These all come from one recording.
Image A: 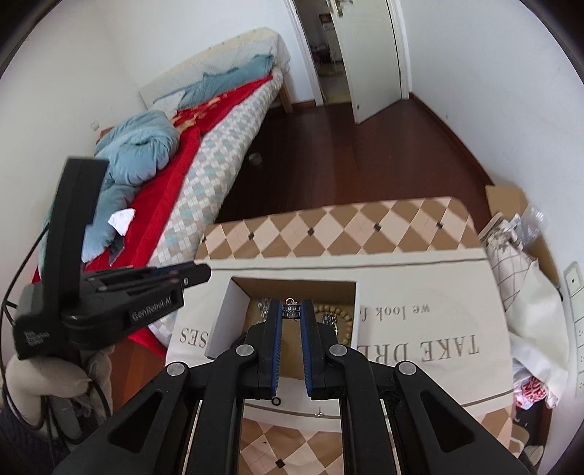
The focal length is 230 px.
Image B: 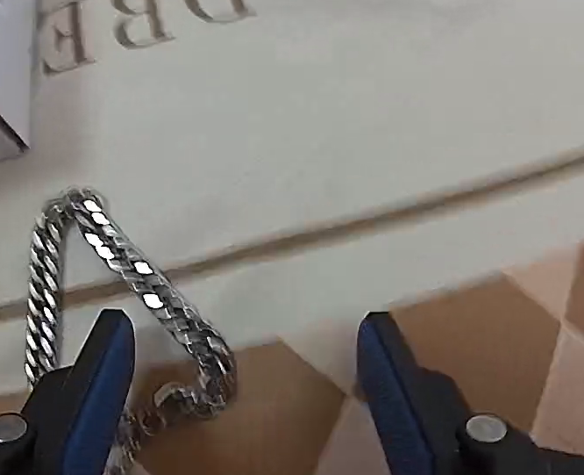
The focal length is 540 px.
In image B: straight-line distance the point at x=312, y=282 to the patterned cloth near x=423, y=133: 52mm
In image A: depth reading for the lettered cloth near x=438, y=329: 251mm
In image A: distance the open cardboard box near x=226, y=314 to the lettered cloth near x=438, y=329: 301mm
